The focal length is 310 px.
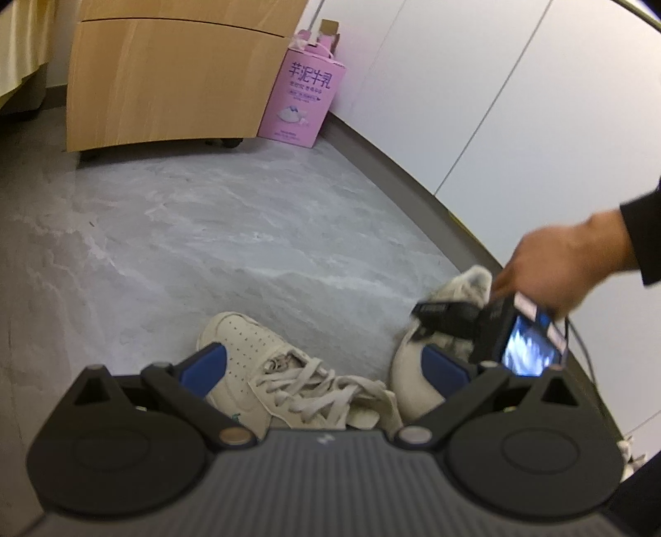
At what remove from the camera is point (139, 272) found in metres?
0.33

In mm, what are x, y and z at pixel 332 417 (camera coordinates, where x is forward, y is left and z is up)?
(204, -5, -103)

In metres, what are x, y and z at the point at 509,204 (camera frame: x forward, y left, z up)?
(0.500, -0.351, 0.133)

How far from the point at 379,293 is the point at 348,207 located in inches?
8.99

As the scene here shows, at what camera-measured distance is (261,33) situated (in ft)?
1.36

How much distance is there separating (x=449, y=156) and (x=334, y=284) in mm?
380

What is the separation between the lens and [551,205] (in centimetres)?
43.4

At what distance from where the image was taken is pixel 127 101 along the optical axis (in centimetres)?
36.8

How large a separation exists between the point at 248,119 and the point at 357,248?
345 millimetres

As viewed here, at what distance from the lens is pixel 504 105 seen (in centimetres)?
44.7

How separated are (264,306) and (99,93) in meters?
0.44

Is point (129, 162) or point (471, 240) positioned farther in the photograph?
point (471, 240)

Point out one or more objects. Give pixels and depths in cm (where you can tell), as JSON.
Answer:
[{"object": "grey marbled floor", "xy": [256, 231], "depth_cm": 46.8}, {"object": "pink printed carton", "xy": [302, 99], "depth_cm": 66.6}, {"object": "dark sleeve", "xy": [645, 239]}, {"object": "light wooden cabinet", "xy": [165, 78], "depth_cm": 38.3}, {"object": "white wall", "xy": [517, 103], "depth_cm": 42.5}]

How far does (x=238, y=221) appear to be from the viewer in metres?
0.47

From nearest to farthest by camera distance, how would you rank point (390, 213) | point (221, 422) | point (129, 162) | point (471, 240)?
1. point (221, 422)
2. point (129, 162)
3. point (471, 240)
4. point (390, 213)

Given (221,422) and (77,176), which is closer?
(221,422)

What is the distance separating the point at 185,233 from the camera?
1.328 ft

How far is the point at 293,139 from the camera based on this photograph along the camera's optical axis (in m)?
0.74
